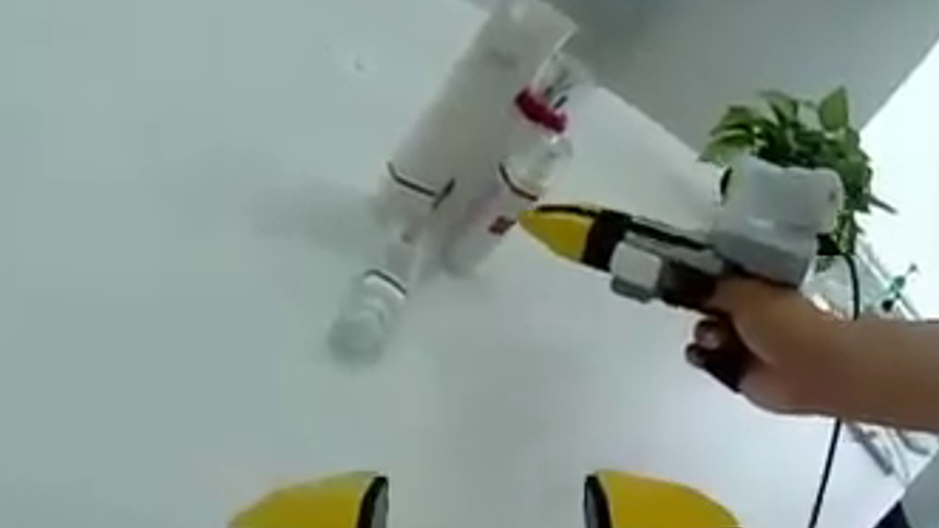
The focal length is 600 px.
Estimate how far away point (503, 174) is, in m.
0.406
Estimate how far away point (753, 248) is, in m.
0.328
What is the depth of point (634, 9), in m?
3.224
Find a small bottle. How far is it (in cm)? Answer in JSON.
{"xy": [512, 191], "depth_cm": 40.0}
